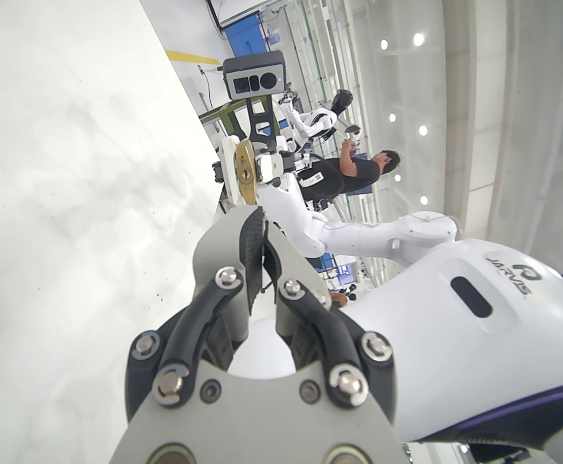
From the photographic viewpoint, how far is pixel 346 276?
547.8 cm

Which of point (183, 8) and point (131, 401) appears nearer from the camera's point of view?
point (131, 401)

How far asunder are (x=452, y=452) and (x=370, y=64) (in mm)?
6820

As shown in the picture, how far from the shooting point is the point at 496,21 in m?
2.476

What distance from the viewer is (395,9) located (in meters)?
3.683

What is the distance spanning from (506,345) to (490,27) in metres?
4.007

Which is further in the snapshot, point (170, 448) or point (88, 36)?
point (88, 36)

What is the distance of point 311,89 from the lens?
5347 millimetres

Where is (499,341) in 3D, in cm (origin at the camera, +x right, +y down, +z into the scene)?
(26.0, 13.0, 27.9)

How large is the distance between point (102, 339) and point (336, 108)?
9.142 ft

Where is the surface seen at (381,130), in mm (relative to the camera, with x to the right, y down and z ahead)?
(2240, -2270, 5262)

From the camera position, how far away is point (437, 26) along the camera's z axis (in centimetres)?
321.5

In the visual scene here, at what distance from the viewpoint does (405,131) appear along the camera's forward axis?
4.785 m

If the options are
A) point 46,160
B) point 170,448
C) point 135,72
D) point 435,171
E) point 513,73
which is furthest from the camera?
point 435,171

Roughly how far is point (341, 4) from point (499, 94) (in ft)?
11.083

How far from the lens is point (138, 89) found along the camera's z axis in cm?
39.3

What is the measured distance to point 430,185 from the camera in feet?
15.951
